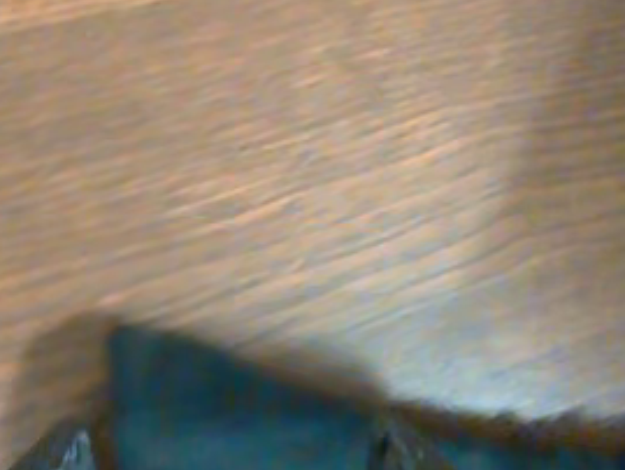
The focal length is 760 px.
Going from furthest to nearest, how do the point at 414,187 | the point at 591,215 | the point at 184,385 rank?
1. the point at 591,215
2. the point at 414,187
3. the point at 184,385

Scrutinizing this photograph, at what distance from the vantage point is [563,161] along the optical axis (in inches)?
9.86

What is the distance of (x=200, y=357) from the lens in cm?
20.6

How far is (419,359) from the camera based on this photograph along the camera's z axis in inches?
9.27

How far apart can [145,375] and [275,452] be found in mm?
38

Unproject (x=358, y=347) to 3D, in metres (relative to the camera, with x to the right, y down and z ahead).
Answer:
(0.013, 0.033, 0.229)

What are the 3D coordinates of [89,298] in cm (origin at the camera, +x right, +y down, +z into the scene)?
(-6.1, 1.7, 20.1)

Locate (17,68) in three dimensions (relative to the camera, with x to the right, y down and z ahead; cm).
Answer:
(-7.9, -4.4, 19.2)

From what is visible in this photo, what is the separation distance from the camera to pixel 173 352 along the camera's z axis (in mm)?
203

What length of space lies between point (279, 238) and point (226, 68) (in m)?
0.051

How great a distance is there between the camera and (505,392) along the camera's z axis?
9.69 inches

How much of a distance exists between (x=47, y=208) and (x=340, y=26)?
0.100 m

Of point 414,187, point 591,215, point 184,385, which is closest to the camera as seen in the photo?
point 184,385

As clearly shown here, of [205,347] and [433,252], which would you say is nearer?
[205,347]

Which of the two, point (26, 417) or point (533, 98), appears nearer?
point (26, 417)

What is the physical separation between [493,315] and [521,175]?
4.5 centimetres

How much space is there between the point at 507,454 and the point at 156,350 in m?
0.112

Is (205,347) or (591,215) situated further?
(591,215)

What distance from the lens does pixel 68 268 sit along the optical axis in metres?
0.199

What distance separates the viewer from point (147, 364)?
19.6 centimetres

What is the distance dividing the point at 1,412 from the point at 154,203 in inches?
2.70

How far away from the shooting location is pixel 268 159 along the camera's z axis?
21.7 cm

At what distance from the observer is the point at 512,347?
246 millimetres
